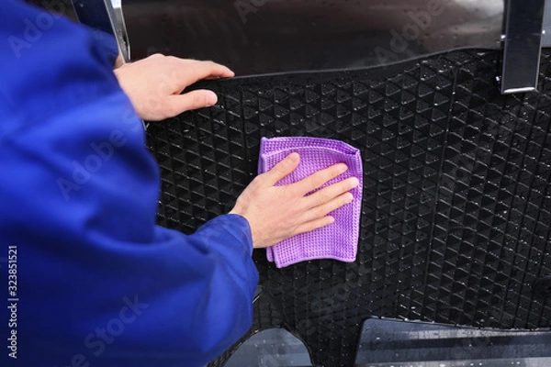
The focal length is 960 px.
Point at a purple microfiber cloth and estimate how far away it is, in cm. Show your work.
Position in the image: (343, 216)
Edges: (308, 138), (326, 258)
Apparent size = √((326 - 308)² + (258 - 138)²) = 121 px
Real size ≈ 17.0 cm
Distance from the camera = focal length · real size / apparent size = 960 · 17.0 / 121 = 134.9 cm
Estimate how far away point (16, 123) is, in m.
0.864
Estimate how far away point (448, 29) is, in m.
1.199
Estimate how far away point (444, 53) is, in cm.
120.9
